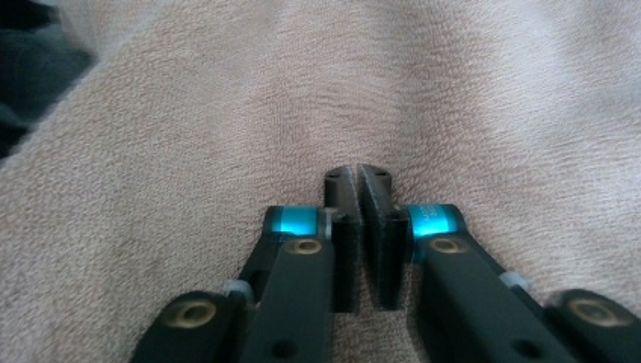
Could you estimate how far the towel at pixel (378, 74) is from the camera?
0.150 metres or so.
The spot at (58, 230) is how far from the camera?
I'd say 0.110 metres.
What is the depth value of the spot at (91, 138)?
About 0.126 metres from the camera.
